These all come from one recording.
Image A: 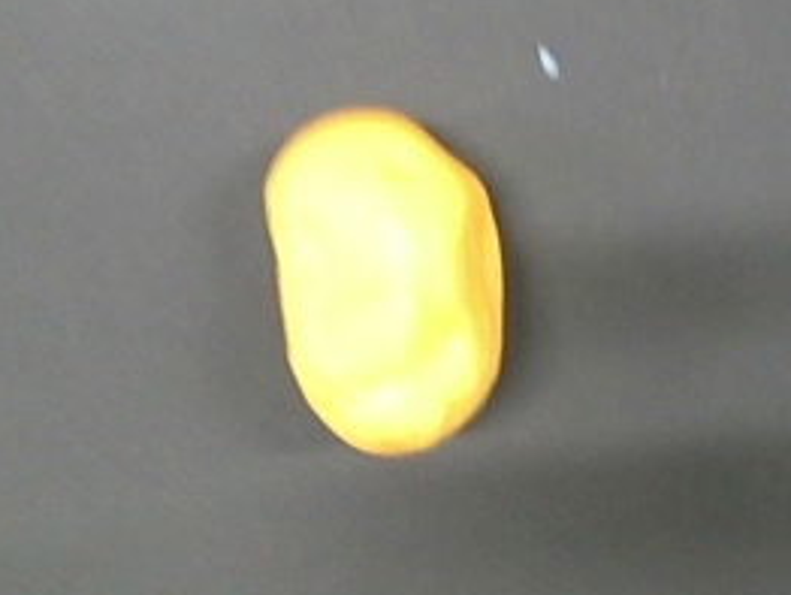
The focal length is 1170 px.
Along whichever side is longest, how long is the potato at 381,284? 9.4cm.
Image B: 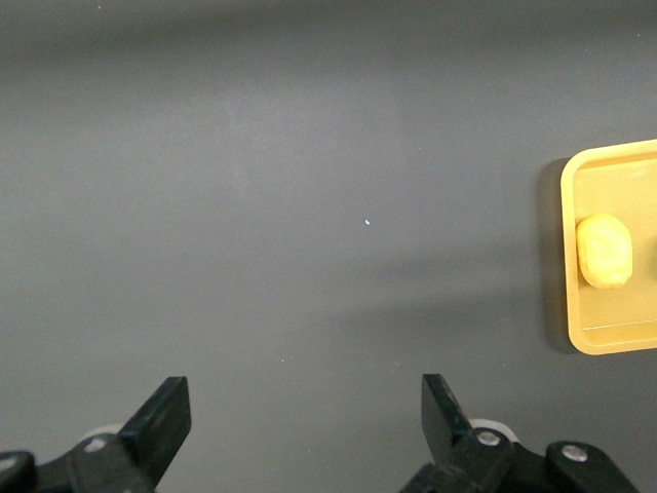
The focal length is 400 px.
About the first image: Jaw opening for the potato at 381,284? 6.3cm.
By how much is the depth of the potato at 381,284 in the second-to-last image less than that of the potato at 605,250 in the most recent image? 15.9cm.
